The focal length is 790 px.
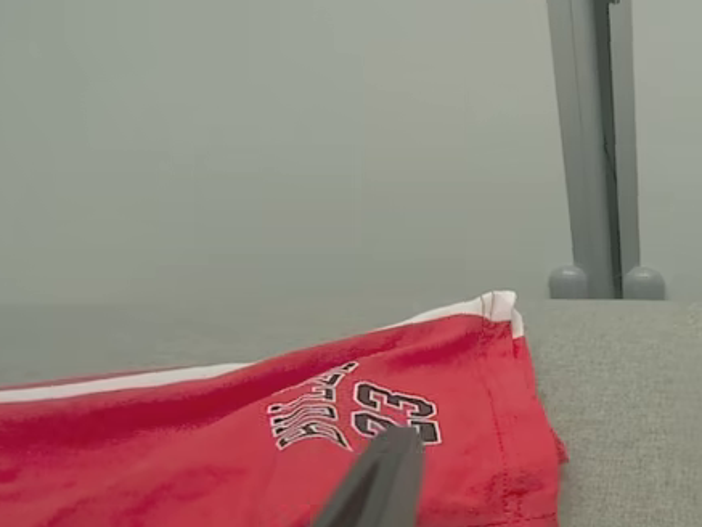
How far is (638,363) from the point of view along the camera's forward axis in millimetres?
335

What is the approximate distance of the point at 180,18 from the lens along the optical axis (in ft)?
2.633

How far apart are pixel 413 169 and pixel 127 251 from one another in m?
0.354

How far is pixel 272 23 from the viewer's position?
766 mm

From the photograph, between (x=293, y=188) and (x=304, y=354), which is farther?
(x=293, y=188)

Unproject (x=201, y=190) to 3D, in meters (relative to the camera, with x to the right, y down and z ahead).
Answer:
(-0.143, -0.069, 0.878)

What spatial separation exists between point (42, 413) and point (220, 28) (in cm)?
53.6

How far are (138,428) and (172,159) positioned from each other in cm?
58.5

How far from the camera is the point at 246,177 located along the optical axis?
2.783 feet

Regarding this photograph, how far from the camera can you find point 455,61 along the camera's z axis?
0.709 metres

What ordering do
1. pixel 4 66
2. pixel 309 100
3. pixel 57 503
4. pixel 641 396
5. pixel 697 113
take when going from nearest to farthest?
pixel 57 503
pixel 641 396
pixel 697 113
pixel 309 100
pixel 4 66

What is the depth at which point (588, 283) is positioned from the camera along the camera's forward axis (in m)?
0.742

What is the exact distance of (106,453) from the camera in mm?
316

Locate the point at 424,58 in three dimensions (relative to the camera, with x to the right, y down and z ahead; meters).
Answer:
(0.065, -0.175, 0.720)

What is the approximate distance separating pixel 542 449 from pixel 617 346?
122mm

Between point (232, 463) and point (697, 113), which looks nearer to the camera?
point (232, 463)

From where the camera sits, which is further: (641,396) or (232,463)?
(641,396)

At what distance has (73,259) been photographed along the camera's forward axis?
99.1 centimetres

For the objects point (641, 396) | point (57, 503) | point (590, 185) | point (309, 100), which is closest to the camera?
point (57, 503)

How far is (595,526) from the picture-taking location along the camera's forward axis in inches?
9.40

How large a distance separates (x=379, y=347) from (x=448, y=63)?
17.18 inches

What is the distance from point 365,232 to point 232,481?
0.575 meters

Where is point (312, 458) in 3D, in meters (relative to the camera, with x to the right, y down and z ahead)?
(-0.012, 0.061, 0.255)
